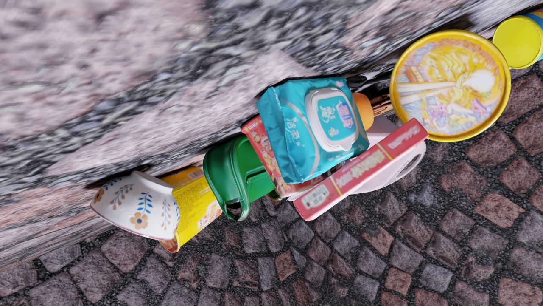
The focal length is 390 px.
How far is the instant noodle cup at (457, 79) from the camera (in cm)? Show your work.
Endpoints: (389, 85), (511, 85)
Actual span ≈ 14.3 cm
Apparent span = 511 − 389 = 122 px
Distance = focal length × actual span / apparent span = 390 × 14.3 / 122 = 45.7 cm
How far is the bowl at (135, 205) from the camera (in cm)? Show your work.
Endpoints: (97, 191), (179, 222)
Actual span ≈ 11.4 cm
Apparent span = √((179 − 97)² + (222 − 191)²) = 88 px
Distance = focal length × actual span / apparent span = 390 × 11.4 / 88 = 50.5 cm
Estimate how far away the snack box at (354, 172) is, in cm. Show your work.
Endpoints: (303, 219), (427, 132)
Actual span ≈ 16.7 cm
Apparent span = √((427 − 303)² + (219 − 132)²) = 151 px
Distance = focal length × actual span / apparent span = 390 × 16.7 / 151 = 43.1 cm
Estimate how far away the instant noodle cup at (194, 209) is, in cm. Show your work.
Endpoints: (177, 172), (177, 252)
Actual span ≈ 14.6 cm
Apparent span = 252 − 172 = 80 px
Distance = focal length × actual span / apparent span = 390 × 14.6 / 80 = 71.2 cm
